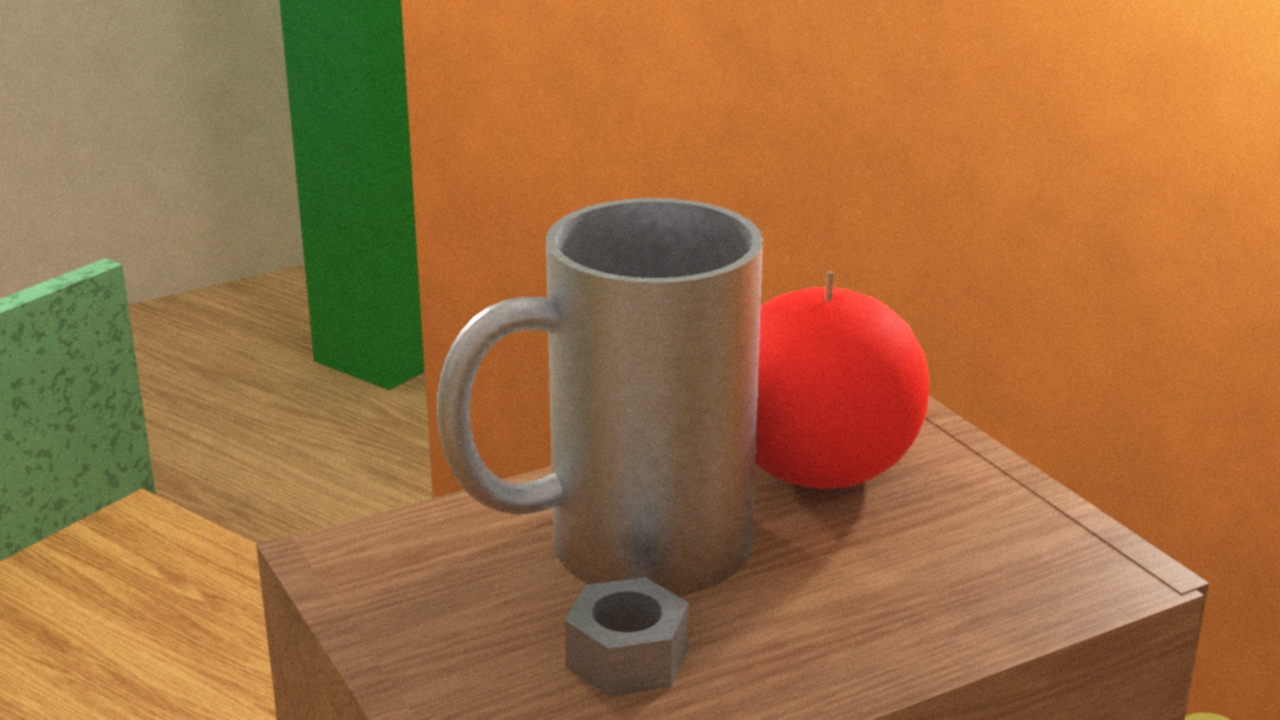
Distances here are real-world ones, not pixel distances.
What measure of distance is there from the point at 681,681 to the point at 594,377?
0.301 feet

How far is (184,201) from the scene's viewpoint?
330.0cm

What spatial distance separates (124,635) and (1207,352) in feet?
2.496

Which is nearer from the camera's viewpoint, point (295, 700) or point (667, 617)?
point (667, 617)

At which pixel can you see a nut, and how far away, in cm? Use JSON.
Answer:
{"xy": [626, 652], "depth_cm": 48.6}

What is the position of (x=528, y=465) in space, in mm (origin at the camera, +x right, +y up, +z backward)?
(-104, -98, -1603)

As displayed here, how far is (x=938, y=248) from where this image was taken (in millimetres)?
1246

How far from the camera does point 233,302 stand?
3328 mm

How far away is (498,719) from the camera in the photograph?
48.3 cm

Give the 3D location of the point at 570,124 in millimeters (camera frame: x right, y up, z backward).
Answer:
(-57, 193, -1417)

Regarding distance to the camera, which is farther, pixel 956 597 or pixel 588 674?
pixel 956 597

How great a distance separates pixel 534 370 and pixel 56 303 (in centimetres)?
44.7

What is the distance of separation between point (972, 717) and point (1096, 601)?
0.199 ft

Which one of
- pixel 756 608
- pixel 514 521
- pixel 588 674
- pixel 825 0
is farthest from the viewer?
pixel 825 0

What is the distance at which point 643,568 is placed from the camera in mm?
532

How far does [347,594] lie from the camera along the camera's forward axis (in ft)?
1.764

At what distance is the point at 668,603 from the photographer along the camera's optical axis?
1.653ft

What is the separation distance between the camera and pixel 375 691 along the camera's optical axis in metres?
0.493
